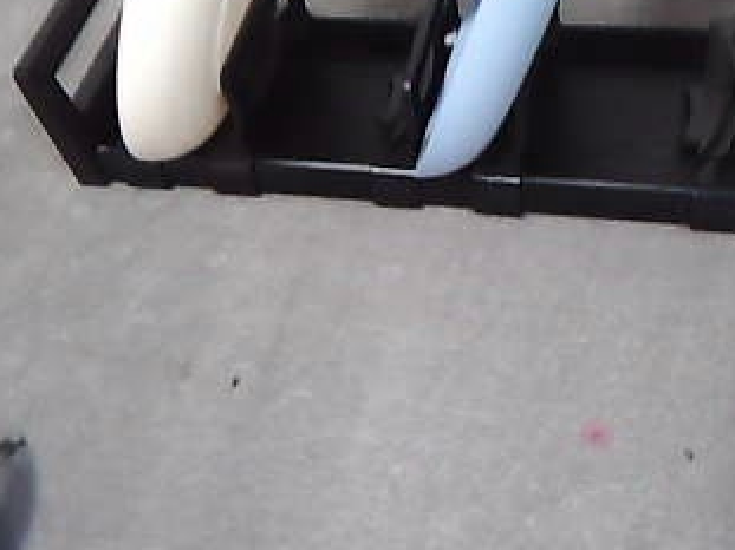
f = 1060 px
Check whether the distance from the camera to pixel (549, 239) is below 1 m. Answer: yep
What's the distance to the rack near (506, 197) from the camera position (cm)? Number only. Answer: 48.7
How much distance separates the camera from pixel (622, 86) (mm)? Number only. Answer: 525
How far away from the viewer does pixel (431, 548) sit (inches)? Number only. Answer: 16.2
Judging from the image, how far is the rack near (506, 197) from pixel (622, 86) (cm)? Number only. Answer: 9.4
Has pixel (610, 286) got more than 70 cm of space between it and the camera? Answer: nope
